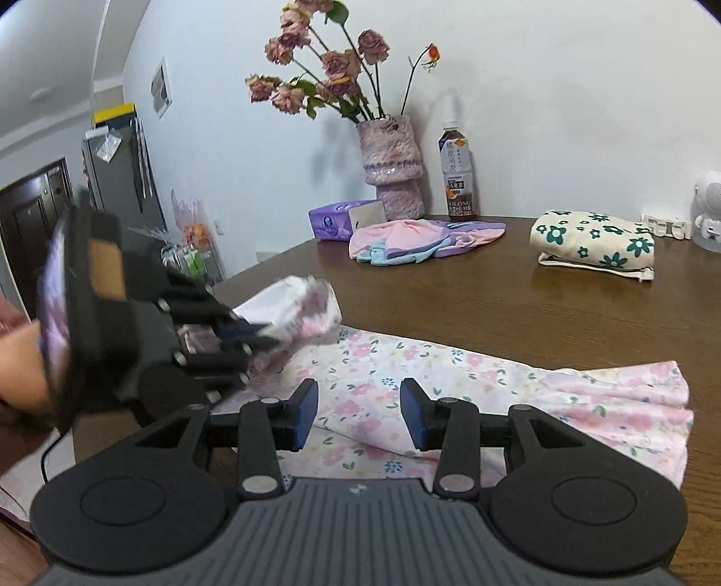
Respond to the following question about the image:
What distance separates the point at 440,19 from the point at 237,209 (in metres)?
1.22

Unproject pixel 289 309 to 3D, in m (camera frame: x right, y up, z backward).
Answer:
(-0.067, -0.006, -0.308)

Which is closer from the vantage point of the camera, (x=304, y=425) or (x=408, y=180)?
(x=304, y=425)

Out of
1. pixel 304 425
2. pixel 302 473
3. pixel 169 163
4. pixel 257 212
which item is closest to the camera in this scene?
pixel 304 425

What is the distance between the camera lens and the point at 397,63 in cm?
64.7

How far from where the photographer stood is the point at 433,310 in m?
0.35

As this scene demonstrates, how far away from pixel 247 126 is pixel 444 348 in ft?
4.14

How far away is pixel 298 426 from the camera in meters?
0.10

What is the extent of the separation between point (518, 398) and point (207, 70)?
1717 millimetres

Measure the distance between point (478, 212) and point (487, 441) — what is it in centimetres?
70.5

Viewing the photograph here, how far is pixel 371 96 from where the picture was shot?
2.191ft

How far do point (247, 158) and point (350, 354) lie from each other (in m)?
1.23

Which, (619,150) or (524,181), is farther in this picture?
(524,181)

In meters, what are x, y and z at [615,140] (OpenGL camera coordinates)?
(0.466, 0.299, -0.427)

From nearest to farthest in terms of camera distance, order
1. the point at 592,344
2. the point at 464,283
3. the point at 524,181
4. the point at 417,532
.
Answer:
1. the point at 417,532
2. the point at 592,344
3. the point at 464,283
4. the point at 524,181

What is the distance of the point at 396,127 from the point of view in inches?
25.20

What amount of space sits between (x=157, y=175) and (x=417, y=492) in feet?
9.36

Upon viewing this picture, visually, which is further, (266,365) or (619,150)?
(619,150)

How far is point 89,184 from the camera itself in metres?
1.92

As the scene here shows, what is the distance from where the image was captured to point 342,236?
67.1 cm

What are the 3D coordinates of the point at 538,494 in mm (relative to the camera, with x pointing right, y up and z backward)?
(32, -34, -47)

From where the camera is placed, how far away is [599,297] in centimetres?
29.7

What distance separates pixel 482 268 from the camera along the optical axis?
0.43 m
